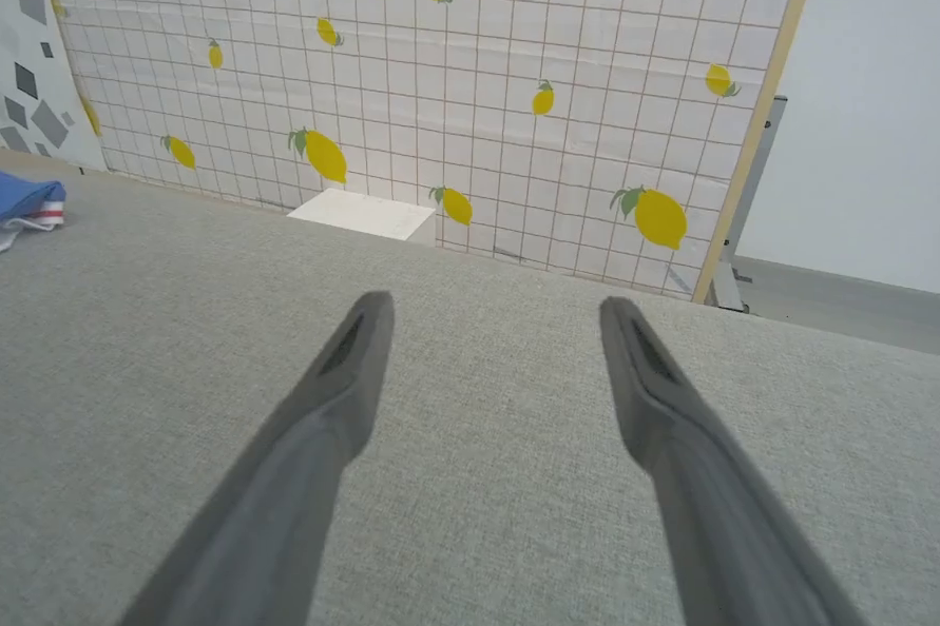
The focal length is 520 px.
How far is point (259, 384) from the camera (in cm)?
23.3
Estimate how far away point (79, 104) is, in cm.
102.5
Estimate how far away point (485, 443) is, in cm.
21.4
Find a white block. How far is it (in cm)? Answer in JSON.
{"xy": [376, 216], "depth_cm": 84.4}
